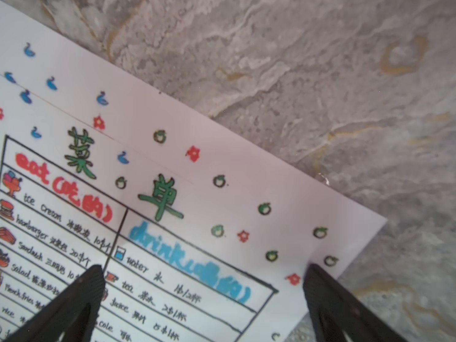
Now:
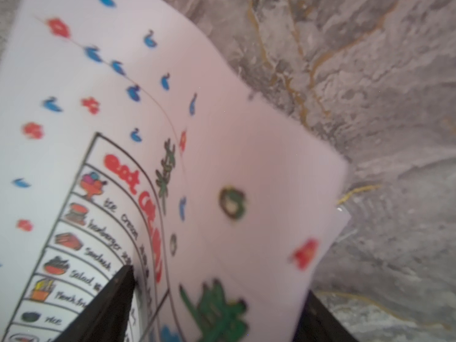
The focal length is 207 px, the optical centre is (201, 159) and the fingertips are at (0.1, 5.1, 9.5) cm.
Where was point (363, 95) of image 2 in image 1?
[152, 62]
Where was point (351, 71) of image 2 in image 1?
[136, 43]
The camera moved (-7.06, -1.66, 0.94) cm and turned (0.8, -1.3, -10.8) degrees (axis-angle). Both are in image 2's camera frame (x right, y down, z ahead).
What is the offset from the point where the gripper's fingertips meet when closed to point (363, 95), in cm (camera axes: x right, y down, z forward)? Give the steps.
In image 1: (152, 62)
Lens distortion: small
Corrected for the turn = (152, 62) rotated by (-0.8, 1.3, 10.8) degrees = (176, 59)
Parallax in x = 176 − 363 = -187 px
Pixels from centre = 176 − 201 = -25 px
Depth = (focal length × move right − pixels from centre × move ahead) / parallax = (207 × (-7.06) − (-25) × 0.94) / (-187) = (-1461.42 − (-23.5)) / (-187) = -1437.92 / (-187) = 7.7 cm
Right of the camera ≈ 6.0 cm
Down from the camera ≈ -2.2 cm
Offset = (right, down, depth) − fingertips = (6.0, -2.2, 7.7) − (0.1, 5.1, 9.5) = (5.9, -7.3, -1.8) cm
Would closing now pinch that exact spot? no
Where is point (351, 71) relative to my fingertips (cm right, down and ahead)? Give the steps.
In image 1: (136, 43)
Lens distortion: small
Corrected for the turn = (136, 43) rotated by (-0.8, 1.3, 10.8) degrees = (164, 38)
Parallax in x = 164 − 351 = -187 px
Pixels from centre = 164 − 201 = -37 px
Depth = (focal length × move right − pixels from centre × move ahead) / parallax = (207 × (-7.06) − (-37) × 0.94) / (-187) = (-1461.42 − (-34.78)) / (-187) = -1426.64 / (-187) = 7.6 cm
Right of the camera ≈ 5.5 cm
Down from the camera ≈ -3.0 cm
Offset = (right, down, depth) − fingertips = (5.5, -3.0, 7.6) − (0.1, 5.1, 9.5) = (5.4, -8.1, -1.9) cm
Would closing now pinch that exact spot? no
